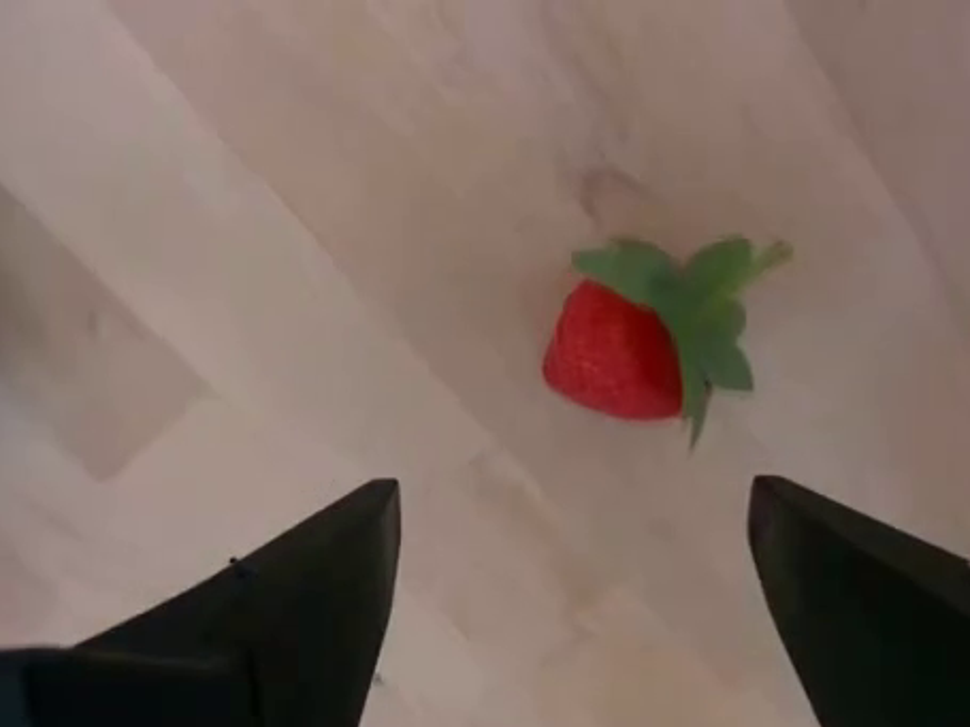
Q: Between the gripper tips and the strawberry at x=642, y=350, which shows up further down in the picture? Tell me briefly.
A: In the picture, the gripper tips appear further down.
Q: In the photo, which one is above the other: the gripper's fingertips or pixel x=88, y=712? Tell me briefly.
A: The gripper's fingertips appear above pixel x=88, y=712 in the photo.
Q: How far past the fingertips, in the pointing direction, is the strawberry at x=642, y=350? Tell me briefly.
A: 1.6 centimetres from the fingertips.
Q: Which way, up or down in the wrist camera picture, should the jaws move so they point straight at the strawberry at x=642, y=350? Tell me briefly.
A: Up in the wrist-cam view.
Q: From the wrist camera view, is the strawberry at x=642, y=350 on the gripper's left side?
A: No.
